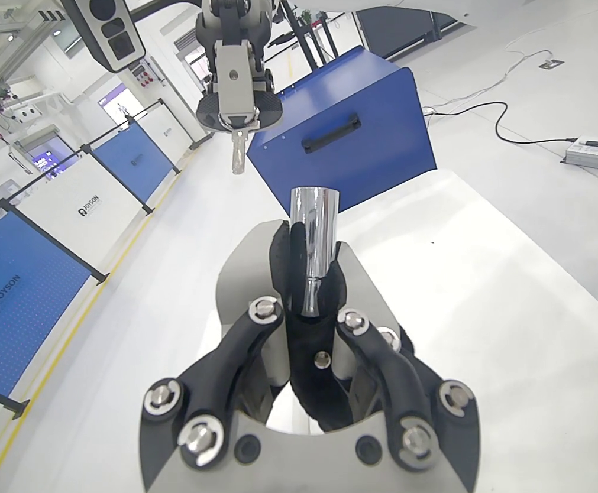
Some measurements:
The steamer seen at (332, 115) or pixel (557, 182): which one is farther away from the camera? no steamer visible
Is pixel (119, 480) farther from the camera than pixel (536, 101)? nope
